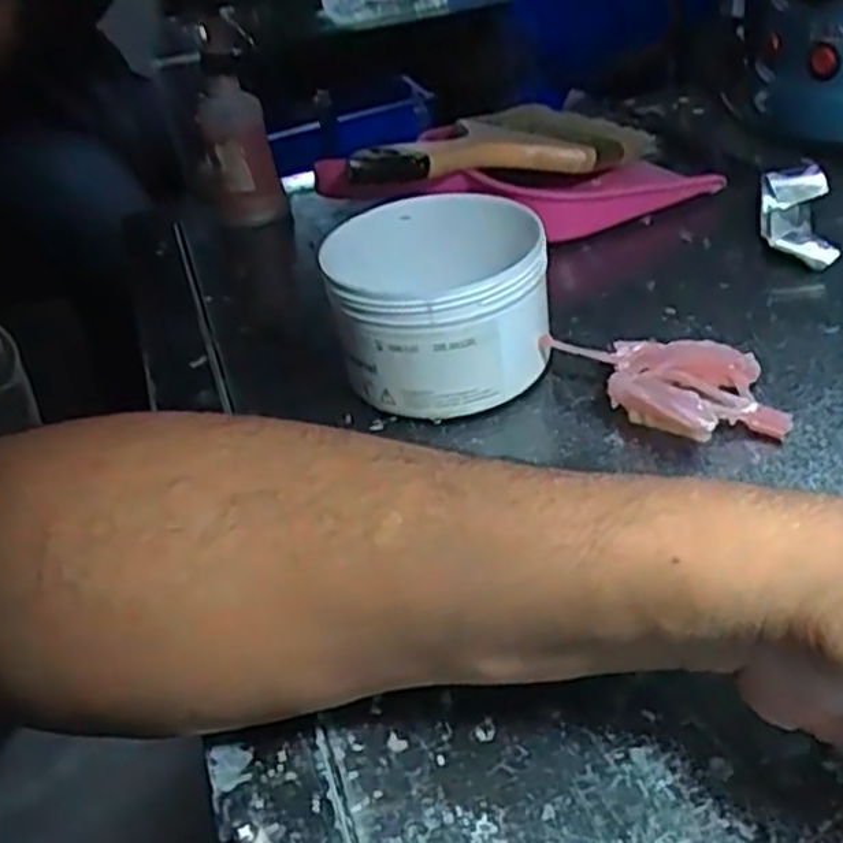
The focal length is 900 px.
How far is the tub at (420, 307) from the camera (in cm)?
38.3
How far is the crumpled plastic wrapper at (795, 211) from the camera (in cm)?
45.3
